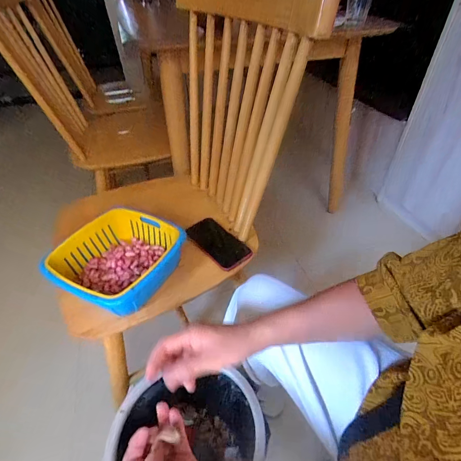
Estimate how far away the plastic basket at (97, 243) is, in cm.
53.3
